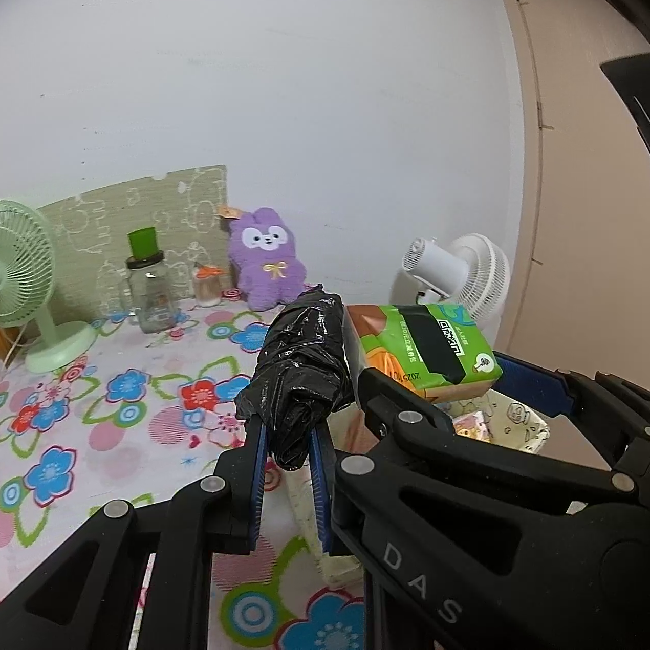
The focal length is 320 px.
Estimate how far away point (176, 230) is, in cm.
61.2
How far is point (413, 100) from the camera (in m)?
0.605
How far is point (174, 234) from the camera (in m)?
0.615
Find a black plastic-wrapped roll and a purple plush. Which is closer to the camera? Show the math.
Black plastic-wrapped roll: pixel (300, 383), depth ≈ 11.0 cm
Purple plush: pixel (262, 246), depth ≈ 58.5 cm
Compare the depths: 11.0 < 58.5
Closer: black plastic-wrapped roll
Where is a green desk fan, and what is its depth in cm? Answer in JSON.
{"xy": [21, 262], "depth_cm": 33.6}
